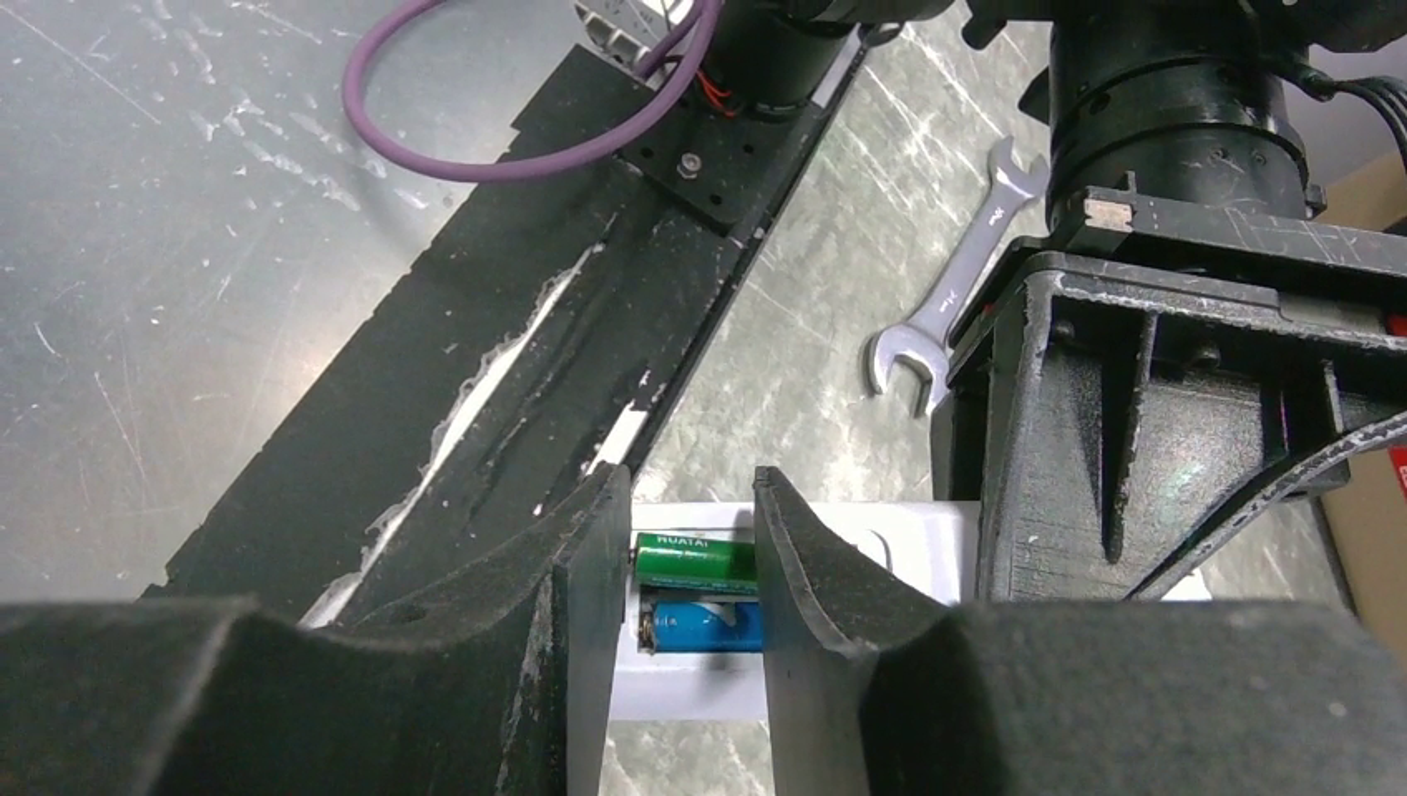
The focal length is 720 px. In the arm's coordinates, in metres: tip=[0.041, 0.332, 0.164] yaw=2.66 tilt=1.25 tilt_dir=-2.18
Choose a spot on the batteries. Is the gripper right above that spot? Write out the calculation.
Batteries: pixel (697, 561)
Where the gripper would land: (684, 487)
Error right in the image ≈ 0.001 m
Error up in the image ≈ -0.017 m
Image right, in the arm's axes = (cos(yaw), sin(yaw)) = (cos(2.66), sin(2.66)) = (-0.886, 0.463)
Image up, in the arm's axes = (-sin(yaw), cos(yaw)) = (-0.463, -0.886)
Move = error right · image right + error up · image up = 0.001 · (-0.886, 0.463) + (-0.017) · (-0.463, -0.886) = (0.007, 0.016) m
Goal = tip + move = (0.041, 0.332) + (0.007, 0.016) = (0.048, 0.348) m
Distance to move = √(0.007² + 0.016²) = 0.017 m
Lined up (within 0.02 m)? 0.017 < 0.02, so yes
